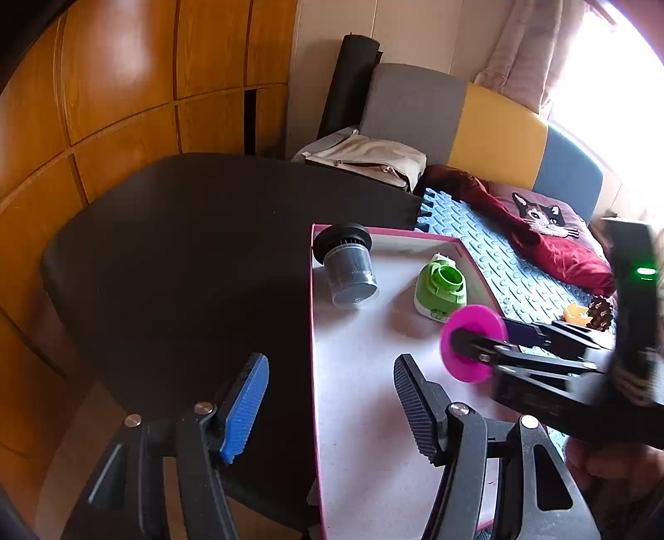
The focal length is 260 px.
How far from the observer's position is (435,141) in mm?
800

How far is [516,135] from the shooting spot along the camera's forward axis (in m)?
0.645

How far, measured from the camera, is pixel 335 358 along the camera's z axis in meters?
0.198

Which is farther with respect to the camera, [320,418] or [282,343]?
[282,343]

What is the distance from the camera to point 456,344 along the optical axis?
164mm

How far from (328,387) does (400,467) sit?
0.082 meters

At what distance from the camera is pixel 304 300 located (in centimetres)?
25.1

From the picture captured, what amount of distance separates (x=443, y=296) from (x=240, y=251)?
23.3cm

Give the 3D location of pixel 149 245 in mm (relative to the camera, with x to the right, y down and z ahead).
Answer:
(-257, -63, 294)

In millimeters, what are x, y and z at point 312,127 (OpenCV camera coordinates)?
(-97, -891, 1194)

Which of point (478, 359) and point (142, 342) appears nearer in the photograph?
point (478, 359)

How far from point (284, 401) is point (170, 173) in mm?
584

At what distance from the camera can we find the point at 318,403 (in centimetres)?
17.2

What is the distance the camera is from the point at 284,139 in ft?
4.096

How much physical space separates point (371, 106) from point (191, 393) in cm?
108.1

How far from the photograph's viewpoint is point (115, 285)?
0.788 feet

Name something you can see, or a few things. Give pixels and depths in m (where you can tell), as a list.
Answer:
- pinecone (599, 313)
- pink-rimmed tray (313, 332)
- black table (186, 249): 0.293 m
- magenta flanged cup (465, 365): 0.162 m
- black lid (333, 236): 0.227 m

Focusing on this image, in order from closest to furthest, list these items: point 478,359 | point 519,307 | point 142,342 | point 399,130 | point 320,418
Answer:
point 478,359 → point 320,418 → point 142,342 → point 519,307 → point 399,130
